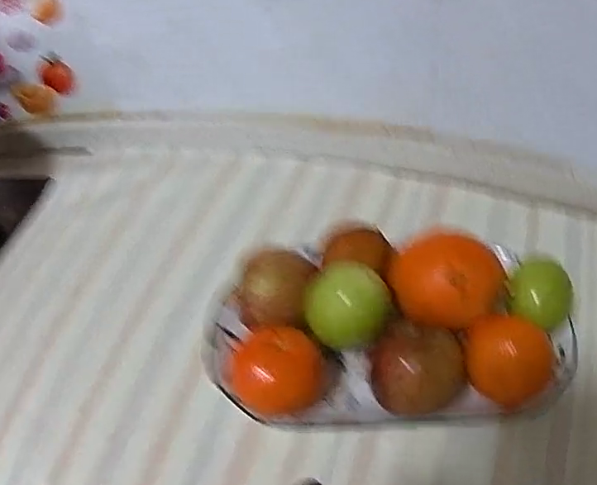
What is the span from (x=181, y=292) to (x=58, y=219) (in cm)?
21.9

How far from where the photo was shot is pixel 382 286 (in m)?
0.33

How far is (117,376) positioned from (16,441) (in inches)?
4.36

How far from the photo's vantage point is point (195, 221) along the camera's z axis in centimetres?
50.9

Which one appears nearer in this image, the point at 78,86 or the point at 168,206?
the point at 168,206

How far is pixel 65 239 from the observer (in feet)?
1.72

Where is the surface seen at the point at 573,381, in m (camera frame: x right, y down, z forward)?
(0.214, 0.099, 0.342)

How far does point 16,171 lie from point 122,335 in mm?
392

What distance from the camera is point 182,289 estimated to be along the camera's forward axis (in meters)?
0.45

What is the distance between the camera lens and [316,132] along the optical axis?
52.5 centimetres

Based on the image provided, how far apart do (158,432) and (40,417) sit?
4.72 inches

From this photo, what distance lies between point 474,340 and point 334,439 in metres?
0.12

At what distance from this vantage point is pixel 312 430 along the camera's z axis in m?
0.34

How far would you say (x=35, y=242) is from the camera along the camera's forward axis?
533mm

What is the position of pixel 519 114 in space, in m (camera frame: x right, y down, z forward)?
(0.198, -0.130, 0.434)

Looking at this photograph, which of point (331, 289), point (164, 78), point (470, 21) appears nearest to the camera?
point (331, 289)

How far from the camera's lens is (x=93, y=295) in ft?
1.51

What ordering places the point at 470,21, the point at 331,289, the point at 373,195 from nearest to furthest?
the point at 331,289, the point at 470,21, the point at 373,195

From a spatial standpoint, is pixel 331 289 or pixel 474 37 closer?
pixel 331 289

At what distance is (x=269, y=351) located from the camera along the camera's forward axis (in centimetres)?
32.1

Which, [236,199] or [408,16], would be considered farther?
[236,199]

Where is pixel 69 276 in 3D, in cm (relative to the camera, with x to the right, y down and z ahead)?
(-23.5, 2.3, 48.6)

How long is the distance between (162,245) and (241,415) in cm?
20.5
